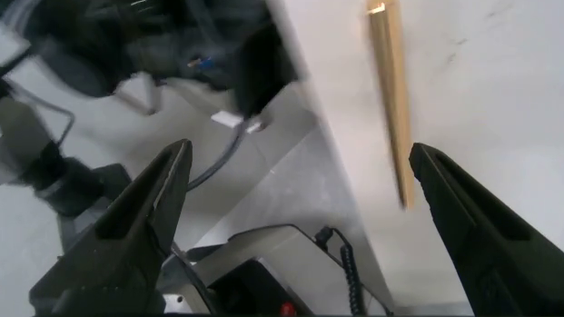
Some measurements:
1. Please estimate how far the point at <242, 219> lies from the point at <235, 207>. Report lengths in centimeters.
roughly 5.7 cm
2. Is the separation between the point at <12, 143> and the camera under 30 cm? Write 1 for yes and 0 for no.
0
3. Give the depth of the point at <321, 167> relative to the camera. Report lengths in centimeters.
About 97.4 cm.
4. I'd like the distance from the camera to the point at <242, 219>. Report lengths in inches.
I'd estimate 38.8 in.
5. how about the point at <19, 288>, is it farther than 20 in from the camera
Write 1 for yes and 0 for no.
1
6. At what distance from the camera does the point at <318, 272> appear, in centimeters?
I'd estimate 69.2 cm.
